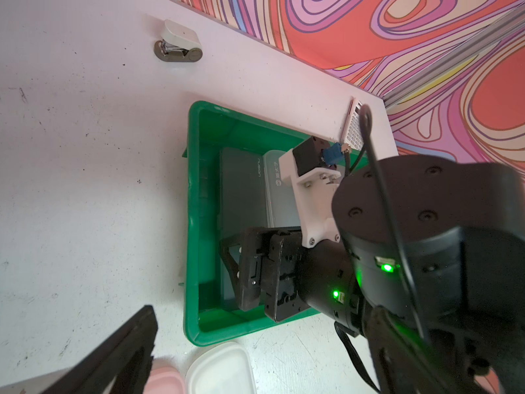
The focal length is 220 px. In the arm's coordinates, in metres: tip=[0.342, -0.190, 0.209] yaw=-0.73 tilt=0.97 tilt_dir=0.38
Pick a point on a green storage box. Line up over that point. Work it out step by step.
Green storage box: at (220, 127)
Going straight down, the gripper lands at: (168, 297)
Error right in the picture ≈ 0.031 m
Error up in the picture ≈ 0.199 m
Picture right, in the arm's axes = (cos(yaw), sin(yaw)) = (cos(-0.73), sin(-0.73)) = (0.745, -0.667)
Picture up, in the arm's axes = (-sin(yaw), cos(yaw)) = (0.667, 0.745)
Move = error right × picture right + error up × picture up = 0.031 × (0.745, -0.667) + 0.199 × (0.667, 0.745) = (0.156, 0.128) m
Goal = tip + move = (0.342, -0.190) + (0.156, 0.128) = (0.498, -0.062) m
Distance to move = √(0.156² + 0.128²) = 0.202 m
Lined up before moving (within 0.02 m)? 0.202 ≥ 0.02, so no
